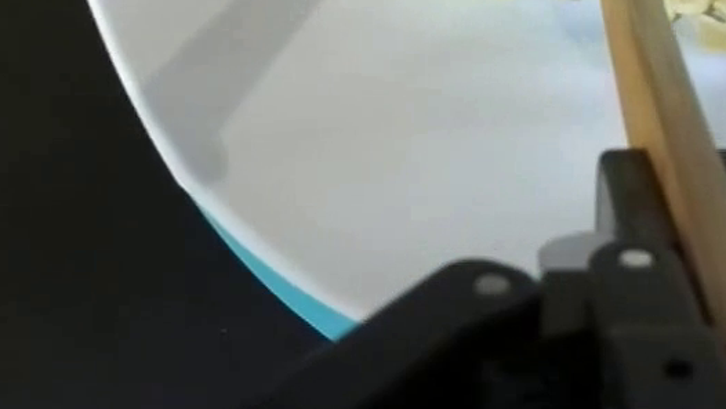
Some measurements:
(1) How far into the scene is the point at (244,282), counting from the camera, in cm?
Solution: It's roughly 52.1 centimeters from the lens.
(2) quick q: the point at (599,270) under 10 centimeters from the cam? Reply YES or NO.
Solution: NO
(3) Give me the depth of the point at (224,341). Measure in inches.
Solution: I'd estimate 21.4 inches.
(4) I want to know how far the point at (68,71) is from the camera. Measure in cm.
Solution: The point at (68,71) sits about 47.7 centimeters away.
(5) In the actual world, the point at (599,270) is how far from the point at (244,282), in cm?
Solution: Looks like 40.8 centimeters.
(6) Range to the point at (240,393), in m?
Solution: Somewhere near 0.562 meters.
